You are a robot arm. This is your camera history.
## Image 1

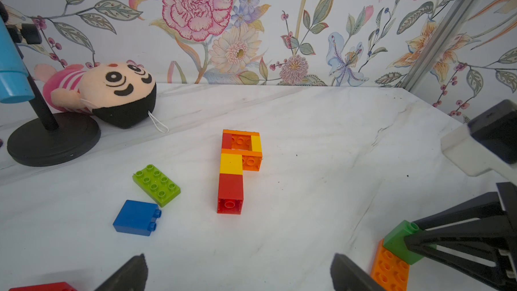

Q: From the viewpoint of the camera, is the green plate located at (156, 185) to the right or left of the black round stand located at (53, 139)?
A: right
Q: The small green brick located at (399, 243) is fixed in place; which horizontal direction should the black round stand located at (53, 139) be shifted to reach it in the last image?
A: right
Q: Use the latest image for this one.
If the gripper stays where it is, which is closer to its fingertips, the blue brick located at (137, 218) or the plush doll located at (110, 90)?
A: the blue brick
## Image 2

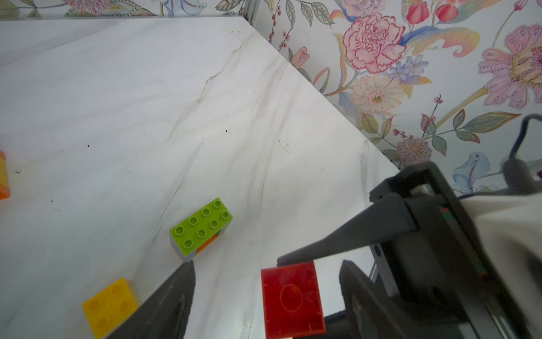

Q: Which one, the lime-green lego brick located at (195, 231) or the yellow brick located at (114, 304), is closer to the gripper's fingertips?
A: the lime-green lego brick
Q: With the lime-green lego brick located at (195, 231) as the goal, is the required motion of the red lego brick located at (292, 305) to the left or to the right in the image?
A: left
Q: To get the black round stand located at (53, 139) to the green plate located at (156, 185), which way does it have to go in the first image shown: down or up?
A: down
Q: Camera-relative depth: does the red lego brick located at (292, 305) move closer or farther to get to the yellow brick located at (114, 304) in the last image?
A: farther
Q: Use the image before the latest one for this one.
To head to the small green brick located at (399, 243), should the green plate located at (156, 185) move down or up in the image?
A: down
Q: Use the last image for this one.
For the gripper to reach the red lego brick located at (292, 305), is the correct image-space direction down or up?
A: down
